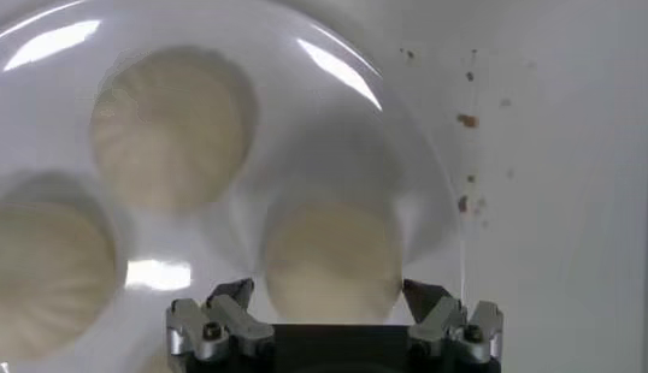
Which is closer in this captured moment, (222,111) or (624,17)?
(222,111)

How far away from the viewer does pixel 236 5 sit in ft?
0.706

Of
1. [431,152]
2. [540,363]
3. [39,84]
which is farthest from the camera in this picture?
[540,363]

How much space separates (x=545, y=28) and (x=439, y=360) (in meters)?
0.246

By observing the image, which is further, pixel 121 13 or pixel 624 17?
pixel 624 17

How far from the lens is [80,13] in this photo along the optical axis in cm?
19.9

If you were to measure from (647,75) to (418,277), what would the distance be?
229 millimetres

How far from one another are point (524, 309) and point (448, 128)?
138 millimetres

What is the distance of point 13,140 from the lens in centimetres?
20.3

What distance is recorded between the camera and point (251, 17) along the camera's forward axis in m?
0.218

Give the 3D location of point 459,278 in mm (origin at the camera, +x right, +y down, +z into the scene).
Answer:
(87, 59, 254)

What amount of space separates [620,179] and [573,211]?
0.045 metres

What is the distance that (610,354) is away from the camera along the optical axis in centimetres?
29.2

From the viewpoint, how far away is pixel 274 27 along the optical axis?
0.222 metres

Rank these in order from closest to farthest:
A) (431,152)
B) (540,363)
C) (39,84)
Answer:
(39,84) → (431,152) → (540,363)

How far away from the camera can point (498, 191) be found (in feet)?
0.894

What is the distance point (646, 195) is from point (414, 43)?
208mm

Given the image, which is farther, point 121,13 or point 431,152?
point 431,152

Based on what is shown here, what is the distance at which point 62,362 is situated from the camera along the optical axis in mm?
216

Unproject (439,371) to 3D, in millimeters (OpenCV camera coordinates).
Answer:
(41, 66, 139)

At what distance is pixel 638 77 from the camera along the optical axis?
0.968ft

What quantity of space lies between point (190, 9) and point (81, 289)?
164 mm

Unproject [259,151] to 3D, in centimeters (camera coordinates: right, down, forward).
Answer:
(-3.9, -2.1, 23.4)
